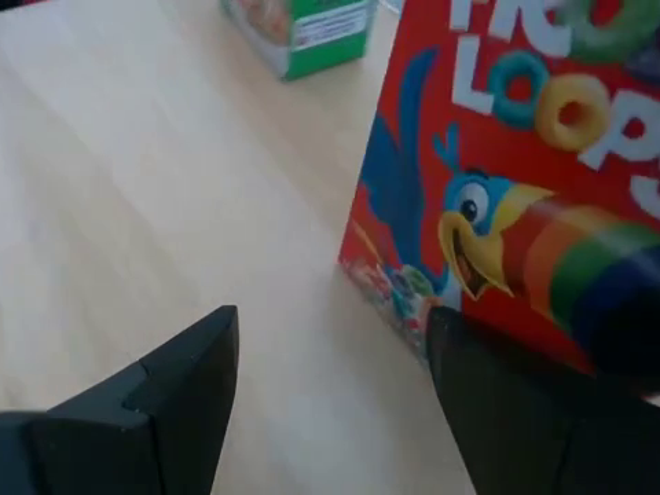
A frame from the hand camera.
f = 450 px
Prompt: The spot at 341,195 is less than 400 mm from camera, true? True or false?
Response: True

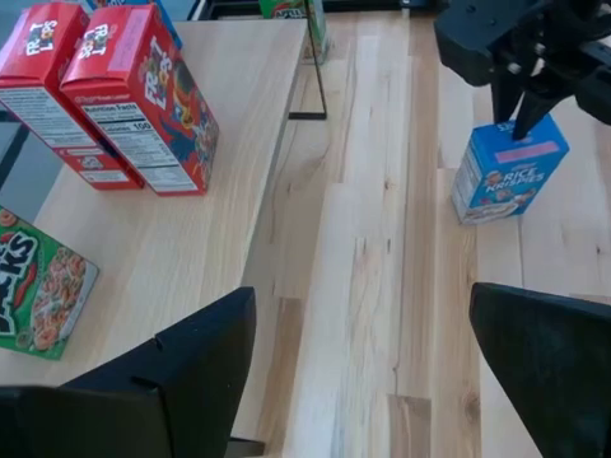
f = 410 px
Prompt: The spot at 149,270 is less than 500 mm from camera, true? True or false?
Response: True

